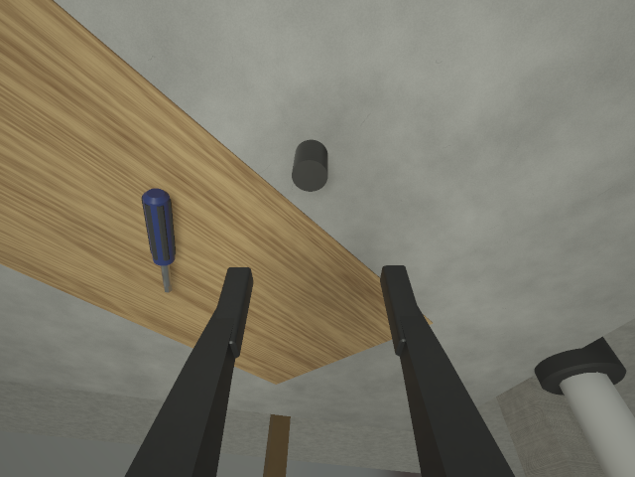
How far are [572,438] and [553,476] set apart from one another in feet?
0.865

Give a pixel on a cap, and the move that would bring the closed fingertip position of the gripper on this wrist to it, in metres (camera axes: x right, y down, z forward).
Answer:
[310, 166], offset (-0.004, -0.057, 0.059)

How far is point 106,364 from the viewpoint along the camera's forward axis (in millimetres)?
433

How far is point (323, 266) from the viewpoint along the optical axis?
0.929 ft

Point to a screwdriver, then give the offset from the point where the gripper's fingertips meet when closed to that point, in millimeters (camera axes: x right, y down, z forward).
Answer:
(160, 231), offset (-118, -20, 108)

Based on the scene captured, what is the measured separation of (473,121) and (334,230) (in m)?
0.121

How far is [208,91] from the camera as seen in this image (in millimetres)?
184

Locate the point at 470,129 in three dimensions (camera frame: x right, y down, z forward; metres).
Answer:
(0.096, -0.068, 0.195)

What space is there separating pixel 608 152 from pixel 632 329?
7.583ft

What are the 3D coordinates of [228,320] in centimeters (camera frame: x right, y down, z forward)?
(-3.0, 2.7, 10.4)

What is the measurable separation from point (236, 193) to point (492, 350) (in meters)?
0.353

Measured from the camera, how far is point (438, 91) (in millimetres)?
180

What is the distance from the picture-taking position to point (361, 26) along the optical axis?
16.0 centimetres

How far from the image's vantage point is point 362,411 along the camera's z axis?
0.532 metres

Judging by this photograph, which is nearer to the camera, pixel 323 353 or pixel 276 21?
pixel 276 21

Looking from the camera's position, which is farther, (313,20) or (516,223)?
(516,223)

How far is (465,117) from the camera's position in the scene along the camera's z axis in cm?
19.0

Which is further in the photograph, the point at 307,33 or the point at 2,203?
the point at 2,203

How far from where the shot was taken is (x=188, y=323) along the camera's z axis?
1.160ft
